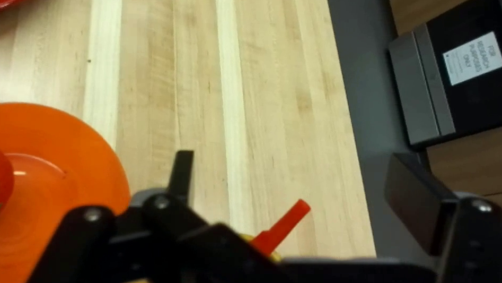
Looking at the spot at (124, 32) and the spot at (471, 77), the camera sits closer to the spot at (124, 32).
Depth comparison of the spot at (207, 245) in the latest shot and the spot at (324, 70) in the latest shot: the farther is the spot at (324, 70) in the latest shot.
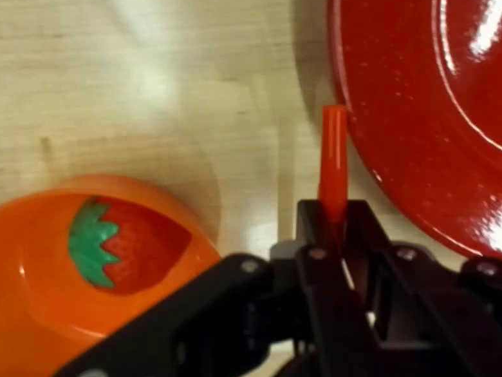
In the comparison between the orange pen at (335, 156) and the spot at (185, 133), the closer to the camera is the orange pen at (335, 156).
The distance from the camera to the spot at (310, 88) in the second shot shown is 20.2 centimeters.
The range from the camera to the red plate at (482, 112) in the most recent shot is 20.5 centimeters.
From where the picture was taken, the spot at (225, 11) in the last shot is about 18.8 centimeters away.
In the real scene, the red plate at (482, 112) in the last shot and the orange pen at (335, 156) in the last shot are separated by 8.7 centimeters, point to point.
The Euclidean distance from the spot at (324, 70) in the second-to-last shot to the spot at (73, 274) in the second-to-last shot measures 43.8 centimeters.
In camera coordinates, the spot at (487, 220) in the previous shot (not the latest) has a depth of 11.3 centimeters.
